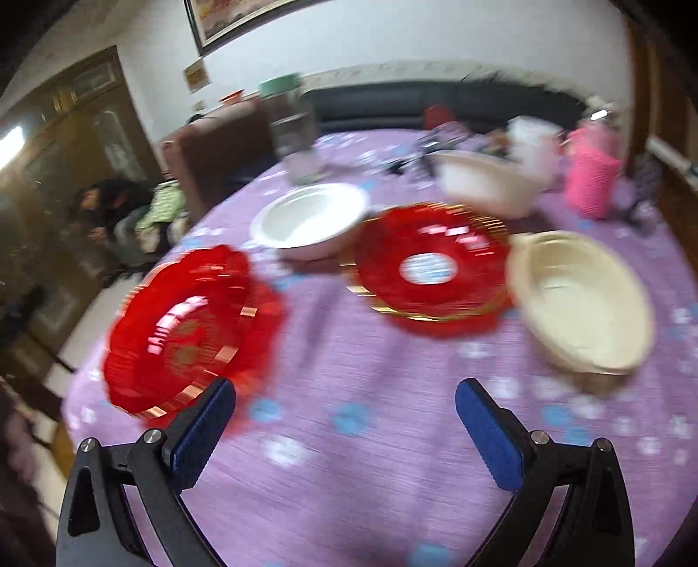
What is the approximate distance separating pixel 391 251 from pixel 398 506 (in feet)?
0.784

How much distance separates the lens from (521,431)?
0.064 meters

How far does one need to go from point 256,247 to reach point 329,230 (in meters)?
0.104

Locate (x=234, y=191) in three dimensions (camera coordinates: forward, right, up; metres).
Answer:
(1.331, -0.623, 0.617)

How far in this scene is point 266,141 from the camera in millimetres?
1420

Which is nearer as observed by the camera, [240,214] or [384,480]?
[384,480]

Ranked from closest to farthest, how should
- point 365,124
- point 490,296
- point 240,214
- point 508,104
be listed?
1. point 490,296
2. point 240,214
3. point 508,104
4. point 365,124

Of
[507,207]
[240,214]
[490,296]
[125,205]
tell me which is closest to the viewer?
[490,296]

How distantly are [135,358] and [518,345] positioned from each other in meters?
0.370

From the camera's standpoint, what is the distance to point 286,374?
0.703 ft

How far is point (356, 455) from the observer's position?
6.37 inches

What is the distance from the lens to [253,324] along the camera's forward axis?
255mm

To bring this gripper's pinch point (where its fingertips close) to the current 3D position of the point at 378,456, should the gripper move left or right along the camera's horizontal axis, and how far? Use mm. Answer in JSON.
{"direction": "right", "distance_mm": 22}

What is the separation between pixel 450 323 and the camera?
217 mm

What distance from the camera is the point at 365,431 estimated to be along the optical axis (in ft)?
0.567

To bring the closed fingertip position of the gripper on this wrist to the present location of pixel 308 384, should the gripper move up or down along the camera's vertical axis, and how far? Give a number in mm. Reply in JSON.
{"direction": "down", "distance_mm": 30}

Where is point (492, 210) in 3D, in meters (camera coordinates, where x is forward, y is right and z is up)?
(0.251, 0.163, 0.100)

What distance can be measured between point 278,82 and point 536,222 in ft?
1.451

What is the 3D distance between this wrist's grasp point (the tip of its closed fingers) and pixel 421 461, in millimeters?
89

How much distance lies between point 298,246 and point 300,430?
174 mm

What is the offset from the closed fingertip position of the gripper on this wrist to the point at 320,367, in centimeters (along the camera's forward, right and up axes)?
(8.4, -2.1, -1.8)

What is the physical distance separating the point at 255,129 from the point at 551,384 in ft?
5.717

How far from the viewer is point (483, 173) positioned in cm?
22.5

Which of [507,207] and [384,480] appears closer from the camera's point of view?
[384,480]

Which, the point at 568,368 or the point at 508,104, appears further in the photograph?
the point at 508,104

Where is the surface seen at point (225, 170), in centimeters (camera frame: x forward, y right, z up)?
(124.8, -65.9, 72.2)

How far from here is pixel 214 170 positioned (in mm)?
1185
